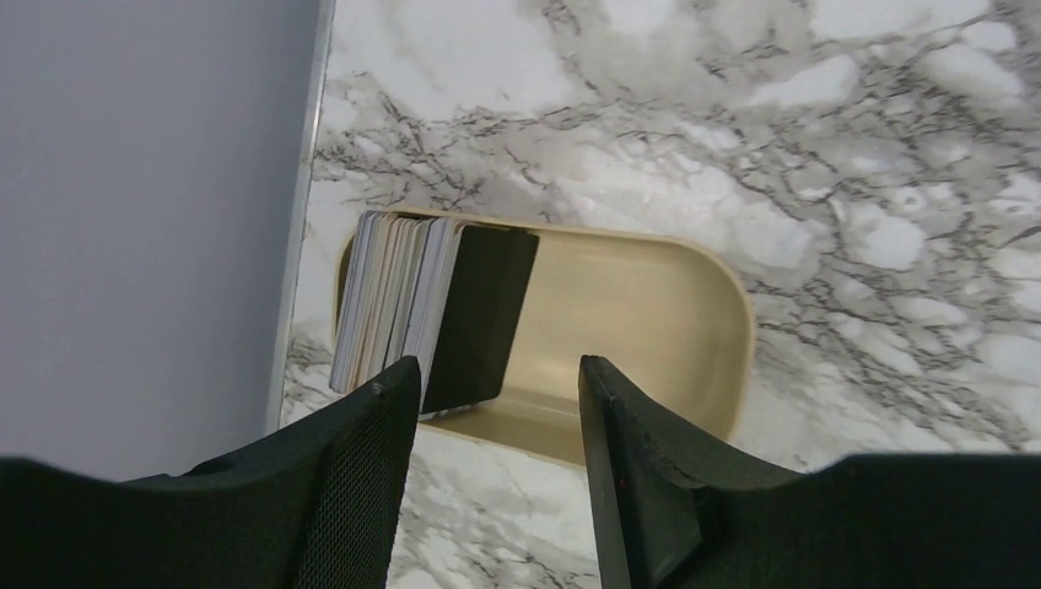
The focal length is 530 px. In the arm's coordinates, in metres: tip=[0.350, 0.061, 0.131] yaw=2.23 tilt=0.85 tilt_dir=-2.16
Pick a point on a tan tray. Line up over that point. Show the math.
Tan tray: pixel (634, 300)
Where the gripper would land: (589, 321)
Error right in the picture ≈ 0.021 m
Error up in the picture ≈ 0.011 m
Picture right, in the arm's axes = (cos(yaw), sin(yaw)) = (cos(2.23), sin(2.23)) = (-0.612, 0.790)
Picture up, in the arm's axes = (-sin(yaw), cos(yaw)) = (-0.790, -0.612)
Move = error right · picture right + error up · picture up = 0.021 · (-0.612, 0.790) + 0.011 · (-0.790, -0.612) = (-0.022, 0.010) m
Goal = tip + move = (0.350, 0.061) + (-0.022, 0.010) = (0.328, 0.071) m
Length of the move = √((-0.022)² + 0.010²) = 0.024 m
Lined up already (within 0.02 m)? 0.024 ≥ 0.02, so no
